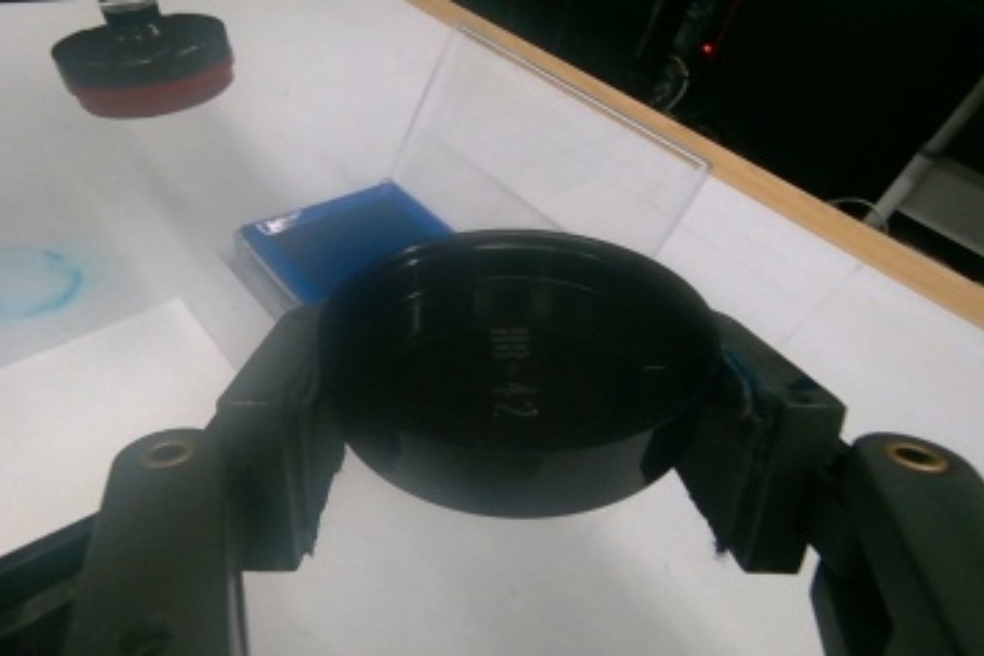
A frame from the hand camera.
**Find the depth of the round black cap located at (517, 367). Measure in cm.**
10.8 cm

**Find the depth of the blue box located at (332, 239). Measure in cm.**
26.7 cm

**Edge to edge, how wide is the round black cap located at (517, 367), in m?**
0.055 m

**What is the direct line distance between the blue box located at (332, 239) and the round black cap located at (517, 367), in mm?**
178 mm

